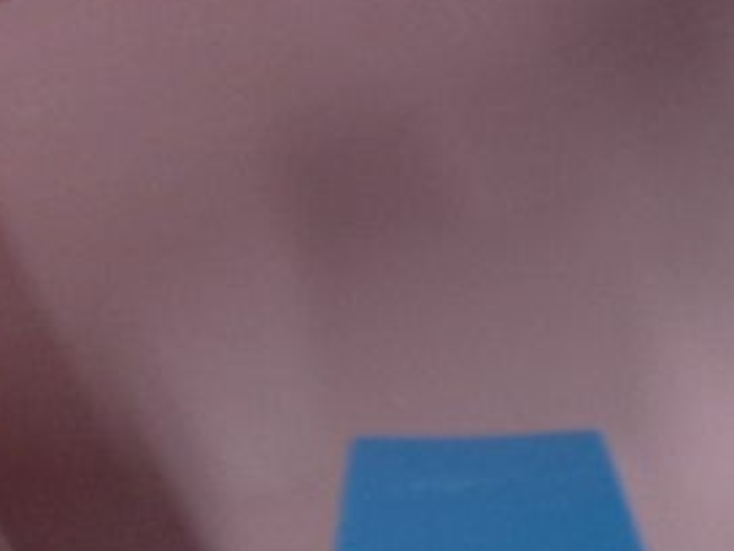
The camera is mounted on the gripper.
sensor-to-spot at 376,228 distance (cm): 20
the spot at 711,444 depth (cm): 20
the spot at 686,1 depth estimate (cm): 20
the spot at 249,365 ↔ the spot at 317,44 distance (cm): 5
